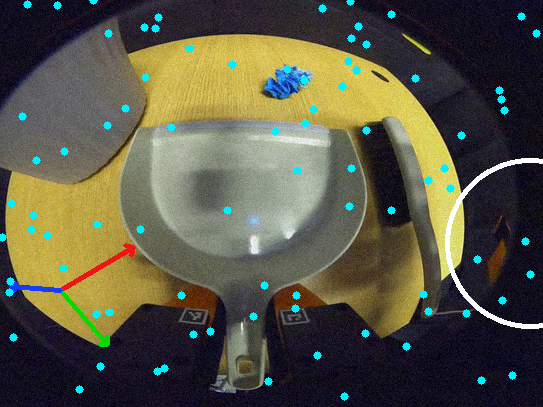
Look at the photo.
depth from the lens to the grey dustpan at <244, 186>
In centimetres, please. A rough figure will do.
about 15 cm
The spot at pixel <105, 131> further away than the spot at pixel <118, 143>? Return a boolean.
false
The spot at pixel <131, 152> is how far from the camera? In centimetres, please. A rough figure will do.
about 11 cm
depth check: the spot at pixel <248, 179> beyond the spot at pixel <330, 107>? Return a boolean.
false
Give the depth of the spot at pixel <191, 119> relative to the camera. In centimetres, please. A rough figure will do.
about 16 cm
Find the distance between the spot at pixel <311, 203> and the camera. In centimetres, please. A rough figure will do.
about 16 cm
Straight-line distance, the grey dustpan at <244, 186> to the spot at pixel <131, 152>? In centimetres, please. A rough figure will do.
about 10 cm
